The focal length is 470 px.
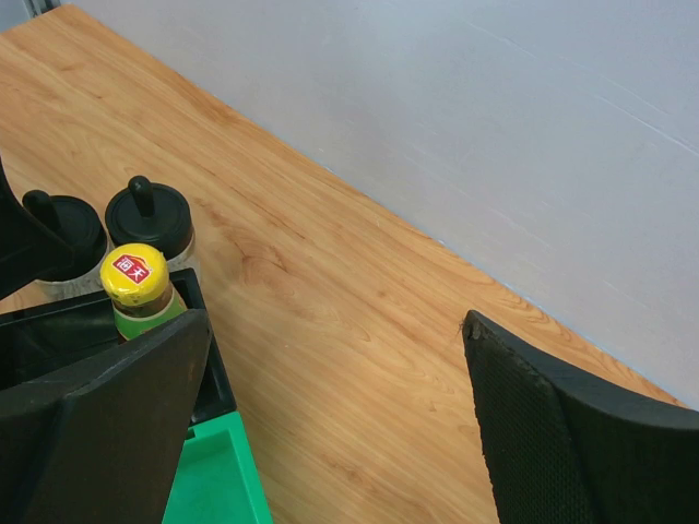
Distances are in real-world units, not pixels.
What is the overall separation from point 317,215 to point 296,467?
10.20 inches

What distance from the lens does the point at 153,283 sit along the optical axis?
24.5cm

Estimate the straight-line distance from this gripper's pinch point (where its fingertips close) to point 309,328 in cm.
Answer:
31.2

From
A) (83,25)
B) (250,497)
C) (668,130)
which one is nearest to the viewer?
(250,497)

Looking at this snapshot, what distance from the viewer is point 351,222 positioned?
0.528 meters

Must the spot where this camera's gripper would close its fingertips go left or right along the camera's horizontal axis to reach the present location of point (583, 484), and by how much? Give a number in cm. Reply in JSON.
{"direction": "right", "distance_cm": 4.0}

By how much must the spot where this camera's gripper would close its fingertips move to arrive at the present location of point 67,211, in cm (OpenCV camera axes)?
(-20.3, -5.6, 19.6)

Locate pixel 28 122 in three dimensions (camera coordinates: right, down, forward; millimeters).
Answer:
(-350, -152, 507)

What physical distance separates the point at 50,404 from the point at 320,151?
493mm

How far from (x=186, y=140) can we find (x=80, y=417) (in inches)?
19.91

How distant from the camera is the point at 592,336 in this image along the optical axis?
506 mm

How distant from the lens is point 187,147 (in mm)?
534

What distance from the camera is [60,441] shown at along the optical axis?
7.7 centimetres

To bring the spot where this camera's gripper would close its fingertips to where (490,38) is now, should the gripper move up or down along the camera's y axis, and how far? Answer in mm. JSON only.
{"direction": "up", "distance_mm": 187}

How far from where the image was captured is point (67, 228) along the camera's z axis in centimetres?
33.8

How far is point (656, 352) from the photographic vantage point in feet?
1.546

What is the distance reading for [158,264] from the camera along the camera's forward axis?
24.9cm

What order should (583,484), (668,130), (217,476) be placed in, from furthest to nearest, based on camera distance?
1. (217,476)
2. (668,130)
3. (583,484)

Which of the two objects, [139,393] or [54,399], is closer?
[54,399]

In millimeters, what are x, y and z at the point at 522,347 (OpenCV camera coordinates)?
(40, 20, 108)

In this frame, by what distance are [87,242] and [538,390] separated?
0.340 metres

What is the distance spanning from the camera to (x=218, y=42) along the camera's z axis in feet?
1.675

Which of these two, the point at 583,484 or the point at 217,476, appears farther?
the point at 217,476

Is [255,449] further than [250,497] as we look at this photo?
Yes

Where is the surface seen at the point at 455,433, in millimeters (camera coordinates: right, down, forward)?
(99, 159, 434)

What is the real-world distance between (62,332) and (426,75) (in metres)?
0.364

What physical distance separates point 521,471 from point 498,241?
0.416 metres
